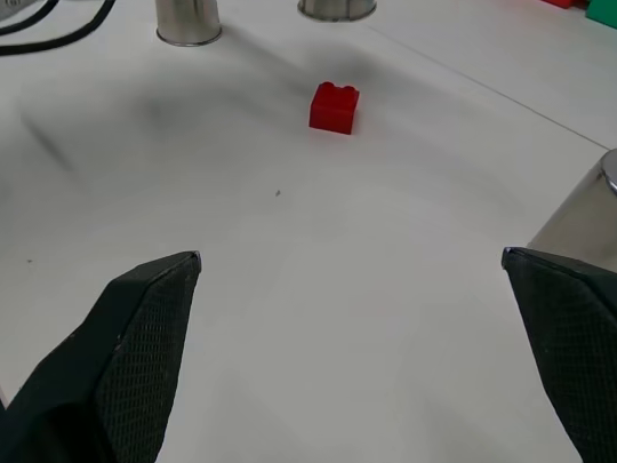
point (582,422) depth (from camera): 3 inches.
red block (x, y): (335,108)
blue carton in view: 0.
